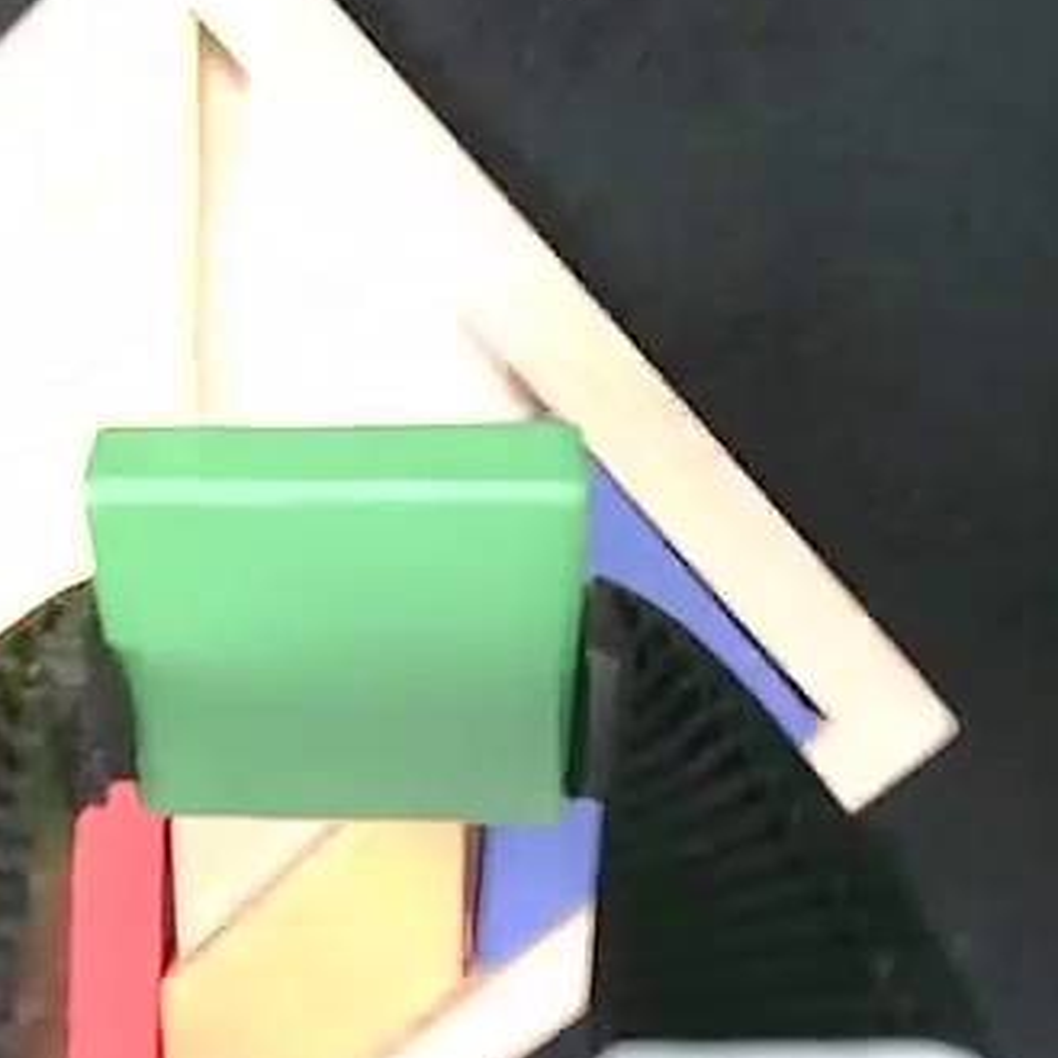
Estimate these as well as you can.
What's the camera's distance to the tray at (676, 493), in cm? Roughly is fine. 16 cm
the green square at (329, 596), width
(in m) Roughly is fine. 0.04 m
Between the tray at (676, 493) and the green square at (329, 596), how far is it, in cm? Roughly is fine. 6 cm
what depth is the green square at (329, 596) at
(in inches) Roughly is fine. 5 in
